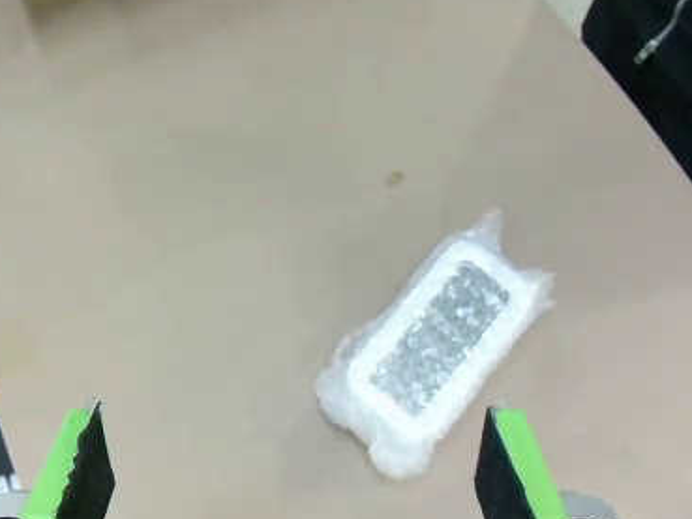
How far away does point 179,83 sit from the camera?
0.569 meters

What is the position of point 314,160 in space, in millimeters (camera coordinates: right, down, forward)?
(-25, -80, 543)

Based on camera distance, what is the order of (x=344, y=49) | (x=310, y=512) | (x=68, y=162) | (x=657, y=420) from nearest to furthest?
(x=310, y=512) → (x=657, y=420) → (x=68, y=162) → (x=344, y=49)

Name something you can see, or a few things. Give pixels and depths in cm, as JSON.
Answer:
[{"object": "wrapped clock", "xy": [434, 356], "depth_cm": 43.2}]

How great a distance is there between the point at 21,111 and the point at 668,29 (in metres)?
0.635

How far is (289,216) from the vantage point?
0.523m

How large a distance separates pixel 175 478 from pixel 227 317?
123 millimetres

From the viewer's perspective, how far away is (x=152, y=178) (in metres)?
0.531

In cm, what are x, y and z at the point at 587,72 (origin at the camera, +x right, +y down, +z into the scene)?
(23.0, -17.1, 59.2)

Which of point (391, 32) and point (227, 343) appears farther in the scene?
point (391, 32)

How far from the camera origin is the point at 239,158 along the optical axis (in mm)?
541

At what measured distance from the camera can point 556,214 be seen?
1.751ft

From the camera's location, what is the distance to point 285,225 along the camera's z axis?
519 mm

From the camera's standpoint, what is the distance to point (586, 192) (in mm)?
542

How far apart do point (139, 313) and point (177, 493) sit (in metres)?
0.137

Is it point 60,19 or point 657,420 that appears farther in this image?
point 60,19

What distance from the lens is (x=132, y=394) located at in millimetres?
464

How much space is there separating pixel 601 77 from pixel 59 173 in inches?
19.47
